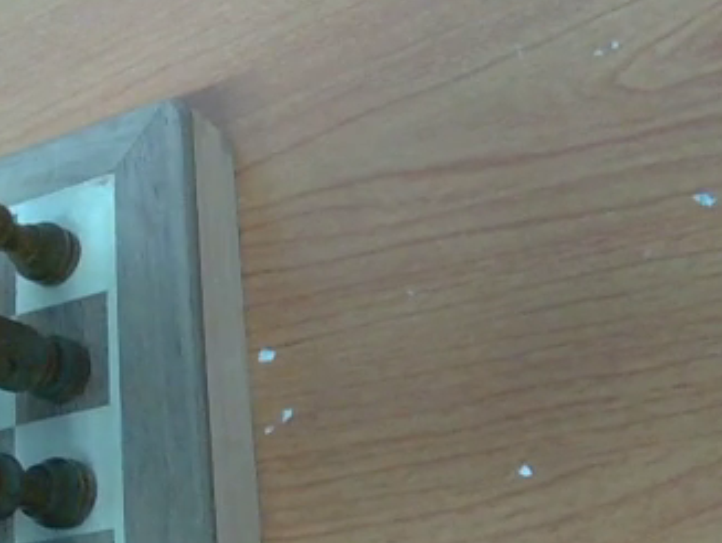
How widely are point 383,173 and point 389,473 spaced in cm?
8.0

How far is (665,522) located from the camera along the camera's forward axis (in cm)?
18.1

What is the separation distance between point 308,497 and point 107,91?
15.0 centimetres

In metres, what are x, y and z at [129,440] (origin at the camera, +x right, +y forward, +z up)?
(-0.057, 0.210, -0.041)

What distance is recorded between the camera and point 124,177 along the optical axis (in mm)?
236

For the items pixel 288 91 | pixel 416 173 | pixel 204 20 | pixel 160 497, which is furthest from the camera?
pixel 204 20

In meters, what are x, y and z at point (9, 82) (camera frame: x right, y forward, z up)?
(-0.120, 0.302, 0.064)

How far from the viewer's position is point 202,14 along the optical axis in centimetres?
27.7

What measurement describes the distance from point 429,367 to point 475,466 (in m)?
0.03

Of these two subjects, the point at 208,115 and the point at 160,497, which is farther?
the point at 208,115

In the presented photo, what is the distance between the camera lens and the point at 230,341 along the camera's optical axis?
0.23m

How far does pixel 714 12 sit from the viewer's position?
212 mm

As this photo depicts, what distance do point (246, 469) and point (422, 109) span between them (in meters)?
0.11

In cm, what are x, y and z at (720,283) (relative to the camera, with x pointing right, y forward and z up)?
(8.1, 19.2, -0.3)

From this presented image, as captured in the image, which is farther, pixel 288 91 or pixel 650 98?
pixel 288 91

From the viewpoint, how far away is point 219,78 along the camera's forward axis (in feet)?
0.87

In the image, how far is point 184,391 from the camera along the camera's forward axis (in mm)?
208

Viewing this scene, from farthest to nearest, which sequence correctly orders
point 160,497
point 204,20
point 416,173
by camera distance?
point 204,20, point 416,173, point 160,497

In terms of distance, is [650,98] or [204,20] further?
[204,20]

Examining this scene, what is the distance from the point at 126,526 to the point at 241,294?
0.224 ft

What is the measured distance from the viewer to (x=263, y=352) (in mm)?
231

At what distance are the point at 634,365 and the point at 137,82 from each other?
0.18 metres

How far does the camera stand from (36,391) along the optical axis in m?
0.21
